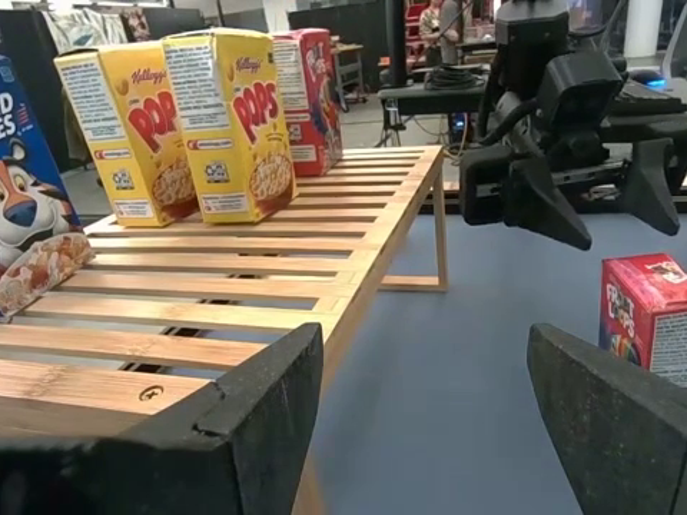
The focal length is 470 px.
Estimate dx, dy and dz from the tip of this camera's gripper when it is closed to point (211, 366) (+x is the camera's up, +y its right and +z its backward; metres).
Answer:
(-0.025, -0.074, -0.087)

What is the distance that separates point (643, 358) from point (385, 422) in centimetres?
19.7

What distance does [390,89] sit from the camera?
47.73 inches

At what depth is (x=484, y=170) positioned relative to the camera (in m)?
0.345

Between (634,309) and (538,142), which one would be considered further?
(538,142)

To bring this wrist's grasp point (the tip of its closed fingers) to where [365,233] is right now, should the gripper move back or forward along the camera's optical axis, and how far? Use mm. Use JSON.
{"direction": "forward", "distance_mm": 185}

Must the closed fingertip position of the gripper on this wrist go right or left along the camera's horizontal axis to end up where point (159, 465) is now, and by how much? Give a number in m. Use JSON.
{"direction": "left", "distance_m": 0.037}

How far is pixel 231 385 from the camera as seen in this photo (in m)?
0.075

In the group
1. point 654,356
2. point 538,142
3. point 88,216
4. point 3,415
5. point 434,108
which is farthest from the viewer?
point 88,216

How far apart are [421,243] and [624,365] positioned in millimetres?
595

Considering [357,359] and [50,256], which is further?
[357,359]

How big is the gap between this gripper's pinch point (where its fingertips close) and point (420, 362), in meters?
0.341

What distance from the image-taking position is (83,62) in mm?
310

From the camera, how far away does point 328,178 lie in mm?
419

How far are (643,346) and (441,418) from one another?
164mm

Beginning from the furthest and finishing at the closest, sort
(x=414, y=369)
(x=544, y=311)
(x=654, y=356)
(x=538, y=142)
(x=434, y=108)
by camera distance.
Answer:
(x=434, y=108)
(x=544, y=311)
(x=414, y=369)
(x=538, y=142)
(x=654, y=356)

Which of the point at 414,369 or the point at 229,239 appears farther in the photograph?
the point at 414,369

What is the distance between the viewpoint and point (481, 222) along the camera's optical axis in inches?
14.82

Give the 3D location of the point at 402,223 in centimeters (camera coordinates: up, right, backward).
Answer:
(2.3, 4.1, -31.6)

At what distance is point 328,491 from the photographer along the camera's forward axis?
32.8 cm

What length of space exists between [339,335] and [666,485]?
15.4cm

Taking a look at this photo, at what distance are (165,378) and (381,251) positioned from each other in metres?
0.133

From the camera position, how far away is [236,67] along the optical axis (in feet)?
0.994

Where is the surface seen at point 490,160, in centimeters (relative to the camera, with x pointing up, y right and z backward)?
(7.1, 10.8, -33.4)

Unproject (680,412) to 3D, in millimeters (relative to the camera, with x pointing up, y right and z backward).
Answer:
(-22, 47, -60)

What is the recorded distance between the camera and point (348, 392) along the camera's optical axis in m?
0.415

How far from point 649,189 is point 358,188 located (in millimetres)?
216
